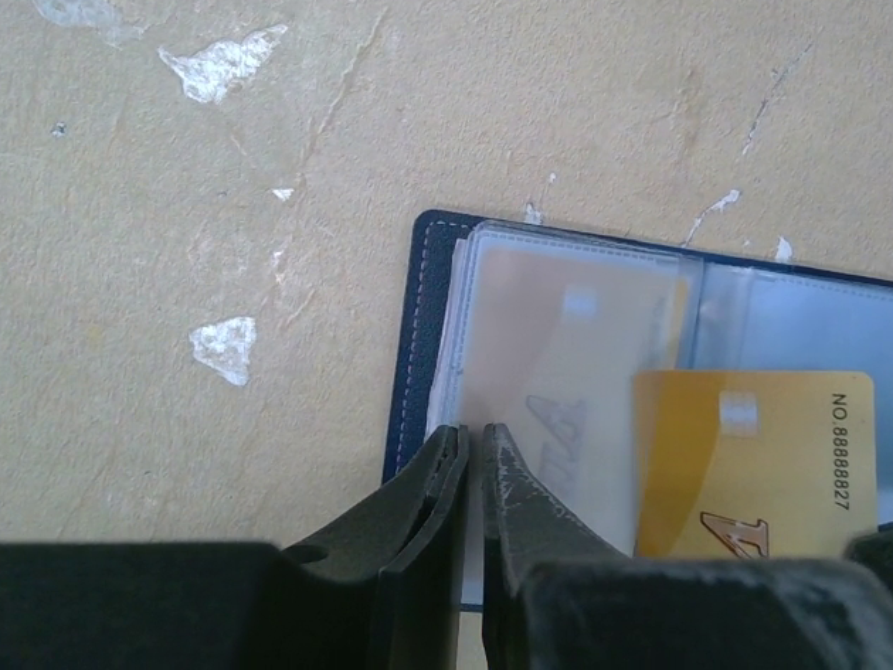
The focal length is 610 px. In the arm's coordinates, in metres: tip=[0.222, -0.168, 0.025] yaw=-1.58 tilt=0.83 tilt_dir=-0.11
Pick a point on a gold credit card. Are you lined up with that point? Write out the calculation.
Gold credit card: at (754, 465)
Spot straight below the gripper: (471, 429)
Gap right in the picture ≈ 0.069 m
Gap up in the picture ≈ -0.006 m
Picture right, in the arm's axes = (cos(yaw), sin(yaw)) = (cos(-1.58), sin(-1.58)) = (-0.009, -1.000)
Picture up, in the arm's axes = (-sin(yaw), cos(yaw)) = (1.000, -0.009)
Move = gap right × picture right + gap up × picture up = 0.069 × (-0.009, -1.000) + (-0.006) × (1.000, -0.009) = (-0.007, -0.069) m
New position = tip + move = (0.222, -0.168) + (-0.007, -0.069) = (0.215, -0.237) m
Distance to move = √((-0.007)² + (-0.069)²) = 0.069 m
Lined up (within 0.02 m)? 0.069 ≥ 0.02, so no
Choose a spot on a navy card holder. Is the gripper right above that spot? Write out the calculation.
Navy card holder: at (414, 344)
Spot straight below the gripper: (471, 429)
Gap right in the picture ≈ -0.015 m
Gap up in the picture ≈ 0.023 m
Picture right, in the arm's axes = (cos(yaw), sin(yaw)) = (cos(-1.58), sin(-1.58)) = (-0.009, -1.000)
Picture up, in the arm's axes = (-sin(yaw), cos(yaw)) = (1.000, -0.009)
Move = gap right × picture right + gap up × picture up = -0.015 × (-0.009, -1.000) + 0.023 × (1.000, -0.009) = (0.023, 0.015) m
New position = tip + move = (0.222, -0.168) + (0.023, 0.015) = (0.245, -0.153) m
Distance to move = √(0.023² + 0.015²) = 0.027 m
Lined up (within 0.02 m)? 0.027 ≥ 0.02, so no
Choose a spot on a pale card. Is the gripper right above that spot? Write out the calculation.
Pale card: at (563, 373)
Spot straight below the gripper: (471, 429)
Gap right in the picture ≈ 0.023 m
Gap up in the picture ≈ 0.016 m
Picture right, in the arm's axes = (cos(yaw), sin(yaw)) = (cos(-1.58), sin(-1.58)) = (-0.009, -1.000)
Picture up, in the arm's axes = (-sin(yaw), cos(yaw)) = (1.000, -0.009)
Move = gap right × picture right + gap up × picture up = 0.023 × (-0.009, -1.000) + 0.016 × (1.000, -0.009) = (0.016, -0.023) m
New position = tip + move = (0.222, -0.168) + (0.016, -0.023) = (0.238, -0.191) m
Distance to move = √(0.016² + (-0.023)²) = 0.028 m
Lined up (within 0.02 m)? 0.028 ≥ 0.02, so no
